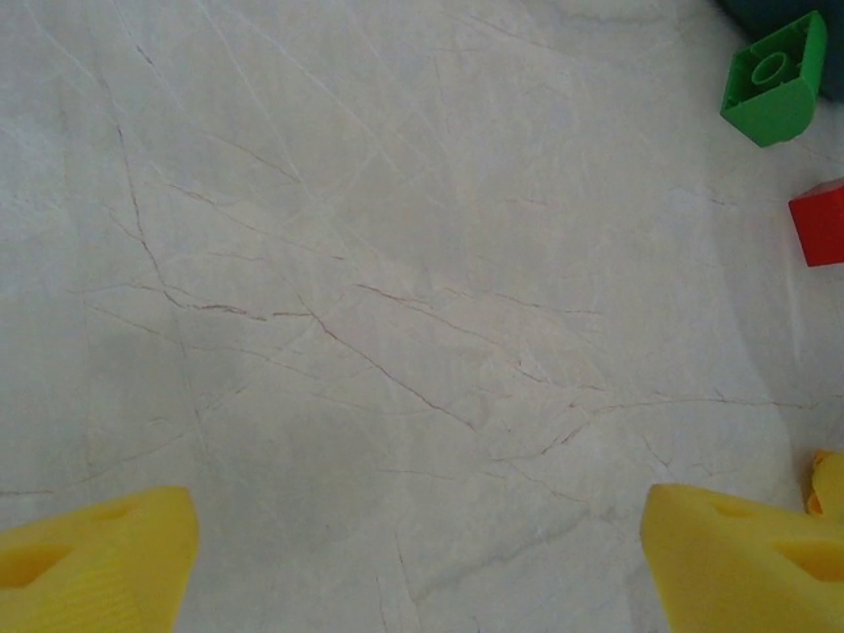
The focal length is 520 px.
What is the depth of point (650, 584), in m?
0.18
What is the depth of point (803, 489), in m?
0.22
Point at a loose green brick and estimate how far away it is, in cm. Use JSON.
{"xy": [776, 79], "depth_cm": 19.9}
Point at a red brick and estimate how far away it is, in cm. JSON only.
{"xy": [820, 222], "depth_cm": 22.1}
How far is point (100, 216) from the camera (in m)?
0.12
